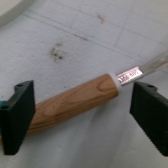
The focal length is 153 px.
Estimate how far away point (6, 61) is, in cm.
14.7
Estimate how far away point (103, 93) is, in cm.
12.2
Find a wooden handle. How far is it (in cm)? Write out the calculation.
Pixel: (74, 101)
Edge pixels: (64, 91), (75, 115)
Apparent size = sqrt((75 - 64)^2 + (115 - 91)^2) = 26 px
True size: about 2.1 cm
Distance from the camera = focal length * true size / apparent size = 153 * 2.1 / 26 = 12.4 cm
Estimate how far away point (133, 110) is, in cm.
10.1
